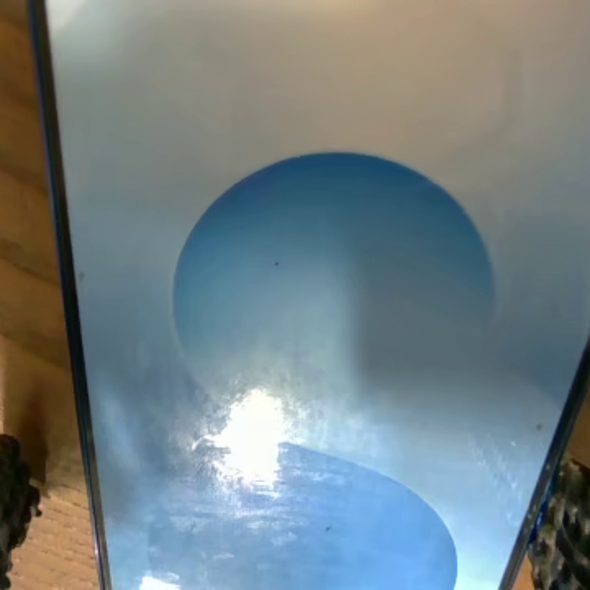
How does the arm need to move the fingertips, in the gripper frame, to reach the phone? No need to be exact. 1cm right / 6cm up / 0cm forward
